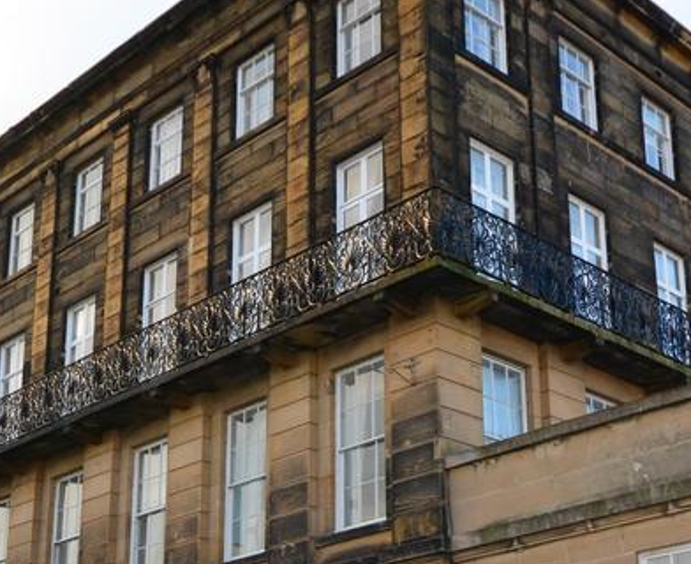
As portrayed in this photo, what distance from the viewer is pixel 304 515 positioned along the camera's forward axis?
62.3 ft

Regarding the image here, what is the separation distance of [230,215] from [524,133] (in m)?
5.51

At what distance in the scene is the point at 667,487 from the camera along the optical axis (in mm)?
14204

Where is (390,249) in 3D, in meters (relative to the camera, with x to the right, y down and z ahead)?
(0.67, -0.47, 18.67)

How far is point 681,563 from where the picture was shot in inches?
553

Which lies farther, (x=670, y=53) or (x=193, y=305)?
(x=670, y=53)

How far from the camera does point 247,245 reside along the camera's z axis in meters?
22.6

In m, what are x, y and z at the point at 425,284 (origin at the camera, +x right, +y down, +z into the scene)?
(1.15, 0.04, 18.02)

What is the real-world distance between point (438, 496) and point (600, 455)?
8.89 ft

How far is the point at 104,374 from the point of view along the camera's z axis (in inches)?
926

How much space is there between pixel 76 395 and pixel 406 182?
27.5ft

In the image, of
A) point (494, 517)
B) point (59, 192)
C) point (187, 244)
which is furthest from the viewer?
point (59, 192)

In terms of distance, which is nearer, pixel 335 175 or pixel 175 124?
pixel 335 175

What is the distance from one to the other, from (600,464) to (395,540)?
351cm

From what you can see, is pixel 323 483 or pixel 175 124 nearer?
pixel 323 483

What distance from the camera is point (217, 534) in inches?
820

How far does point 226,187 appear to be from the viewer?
2342cm

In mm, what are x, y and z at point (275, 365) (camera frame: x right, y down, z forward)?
(-1111, 1352, 20337)

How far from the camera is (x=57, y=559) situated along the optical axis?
79.7 ft

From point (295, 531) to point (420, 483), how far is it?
2.65 meters

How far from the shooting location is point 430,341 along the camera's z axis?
18.0 meters

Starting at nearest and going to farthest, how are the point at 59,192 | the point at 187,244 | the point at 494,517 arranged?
the point at 494,517
the point at 187,244
the point at 59,192

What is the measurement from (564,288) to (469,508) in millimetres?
4685
